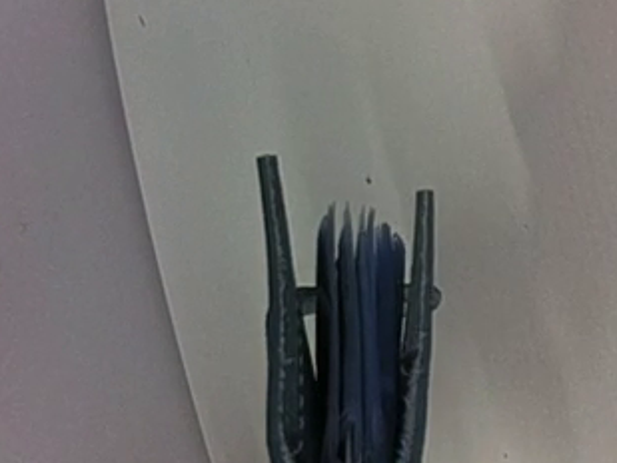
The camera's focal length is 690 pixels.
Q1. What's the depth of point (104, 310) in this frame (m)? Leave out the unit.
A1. 0.604

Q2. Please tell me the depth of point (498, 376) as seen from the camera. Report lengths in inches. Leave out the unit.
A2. 10.9

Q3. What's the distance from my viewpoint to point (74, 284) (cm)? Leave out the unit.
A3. 59.3

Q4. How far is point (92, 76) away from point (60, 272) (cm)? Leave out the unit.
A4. 18.8

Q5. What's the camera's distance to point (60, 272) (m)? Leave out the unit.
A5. 0.589

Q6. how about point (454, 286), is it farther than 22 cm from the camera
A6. yes

